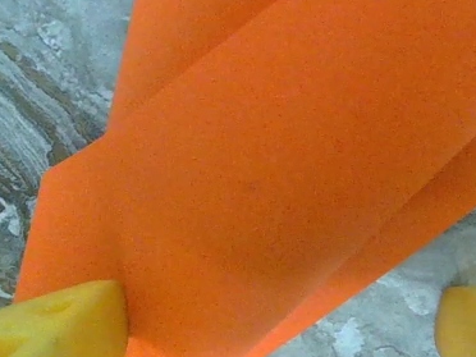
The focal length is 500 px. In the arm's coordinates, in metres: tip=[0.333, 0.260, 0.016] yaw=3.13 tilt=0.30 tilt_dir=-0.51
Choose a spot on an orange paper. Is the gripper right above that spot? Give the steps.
Orange paper: at (347, 67)
Where the gripper would land: (293, 302)
Gap right in the image ≈ 0.010 m
Gap up in the image ≈ 0.047 m
Image right, in the arm's axes = (cos(yaw), sin(yaw)) = (cos(3.13), sin(3.13)) = (-1.000, 0.012)
Image up, in the arm's axes = (-sin(yaw), cos(yaw)) = (-0.012, -1.000)
Move = gap right × image right + gap up × image up = 0.010 × (-1.000, 0.012) + 0.047 × (-0.012, -1.000) = (-0.011, -0.047) m
Goal = tip + move = (0.333, 0.260) + (-0.011, -0.047) = (0.322, 0.213) m
Length of the move = √((-0.011)² + (-0.047)²) = 0.048 m
Lined up (within 0.02 m)? 0.048 ≥ 0.02, so no
